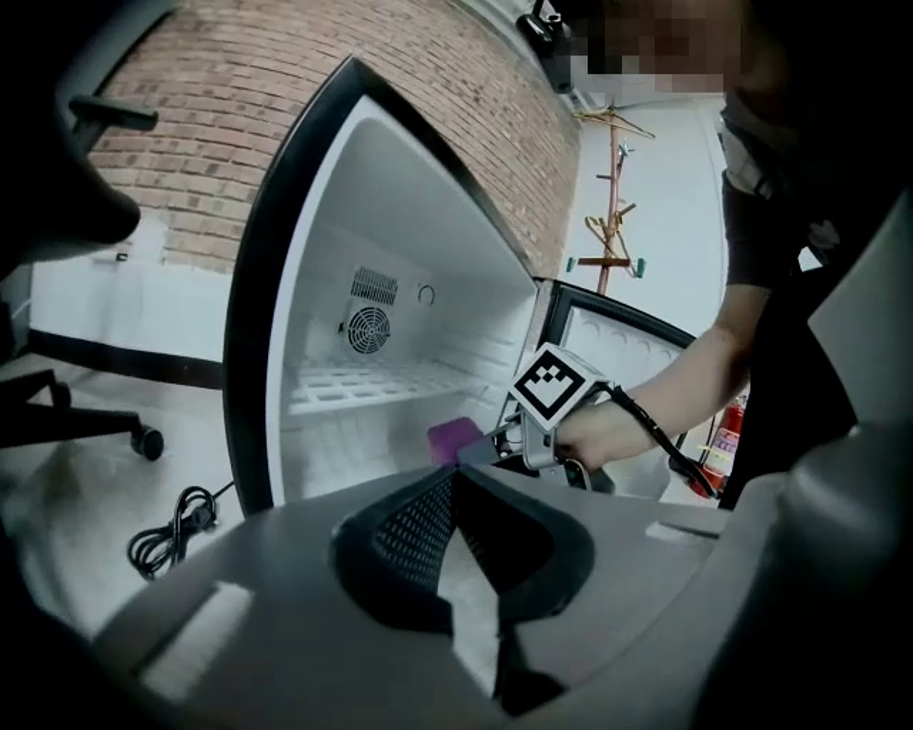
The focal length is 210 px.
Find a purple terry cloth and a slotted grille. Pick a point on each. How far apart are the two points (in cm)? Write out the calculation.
Purple terry cloth: pixel (448, 437), depth ≈ 29.5 cm
Slotted grille: pixel (368, 285), depth ≈ 33.8 cm
Difference across the image ≈ 27.2 cm
Depth difference = 33.8 − 29.5 = 4.3 cm
Total distance = √(difference across the image² + depth difference²) = √(27.2² + 4.3²) = 27.5 cm
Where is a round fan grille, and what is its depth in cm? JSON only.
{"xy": [368, 325], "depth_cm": 35.5}
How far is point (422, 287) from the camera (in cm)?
43.5
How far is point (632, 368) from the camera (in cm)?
34.9
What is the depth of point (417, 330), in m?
0.453
